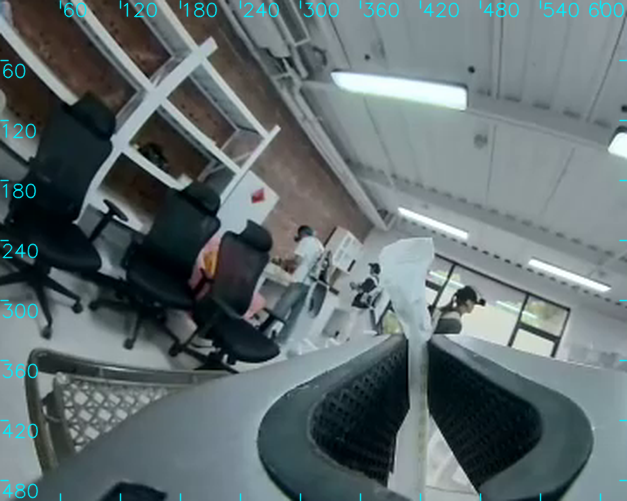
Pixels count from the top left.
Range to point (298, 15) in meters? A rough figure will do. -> 1.8
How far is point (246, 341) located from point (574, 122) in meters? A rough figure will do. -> 2.7
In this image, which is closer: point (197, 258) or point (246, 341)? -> point (246, 341)
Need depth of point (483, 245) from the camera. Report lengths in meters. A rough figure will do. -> 4.2
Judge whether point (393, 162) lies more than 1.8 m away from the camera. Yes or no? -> yes
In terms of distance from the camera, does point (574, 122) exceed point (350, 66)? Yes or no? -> no
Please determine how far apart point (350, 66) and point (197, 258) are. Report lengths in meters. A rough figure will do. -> 2.2
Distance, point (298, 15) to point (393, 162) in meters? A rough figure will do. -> 2.3
